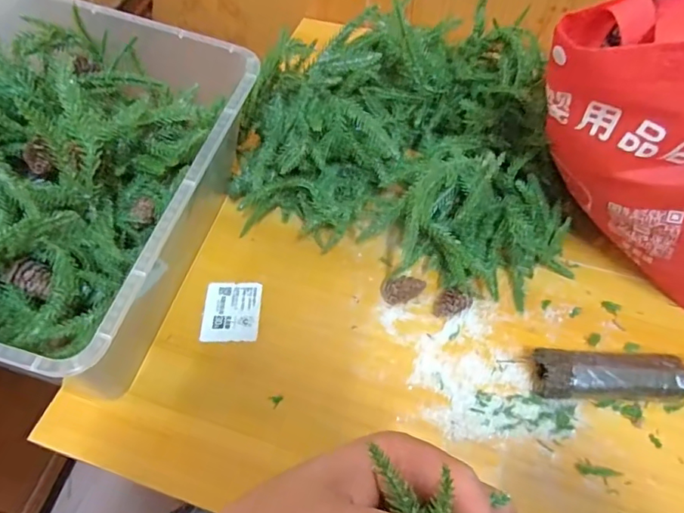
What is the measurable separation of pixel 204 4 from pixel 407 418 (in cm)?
65.7

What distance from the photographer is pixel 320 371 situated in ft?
1.369

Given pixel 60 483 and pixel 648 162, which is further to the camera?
pixel 60 483

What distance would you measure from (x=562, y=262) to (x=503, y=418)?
165mm

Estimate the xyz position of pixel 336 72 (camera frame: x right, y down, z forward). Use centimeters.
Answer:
(-0.5, -16.4, 47.4)

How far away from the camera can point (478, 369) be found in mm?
414

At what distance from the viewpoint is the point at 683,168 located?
14.03 inches

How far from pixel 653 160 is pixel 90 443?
1.473 ft

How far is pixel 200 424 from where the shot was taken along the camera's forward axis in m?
0.399

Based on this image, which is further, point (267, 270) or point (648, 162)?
point (267, 270)

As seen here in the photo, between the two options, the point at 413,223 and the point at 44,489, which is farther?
the point at 44,489

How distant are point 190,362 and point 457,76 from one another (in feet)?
1.188

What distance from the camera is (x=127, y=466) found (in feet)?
1.240

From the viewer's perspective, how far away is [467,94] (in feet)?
1.672

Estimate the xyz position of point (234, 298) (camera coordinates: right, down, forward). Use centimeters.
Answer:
(-9.6, 3.8, 45.8)

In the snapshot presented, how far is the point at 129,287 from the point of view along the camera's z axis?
0.302 m

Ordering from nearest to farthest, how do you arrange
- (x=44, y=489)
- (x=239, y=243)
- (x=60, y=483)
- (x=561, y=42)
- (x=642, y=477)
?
(x=561, y=42), (x=642, y=477), (x=239, y=243), (x=44, y=489), (x=60, y=483)

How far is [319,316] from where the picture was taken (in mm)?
444

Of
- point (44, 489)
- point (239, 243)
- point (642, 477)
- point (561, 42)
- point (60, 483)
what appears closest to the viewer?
point (561, 42)

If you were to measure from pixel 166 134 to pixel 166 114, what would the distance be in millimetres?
16

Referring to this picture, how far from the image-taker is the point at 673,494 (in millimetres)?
360

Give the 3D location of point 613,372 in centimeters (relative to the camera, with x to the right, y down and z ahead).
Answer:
(20.2, 8.7, 38.6)

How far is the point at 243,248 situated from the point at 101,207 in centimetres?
15.6
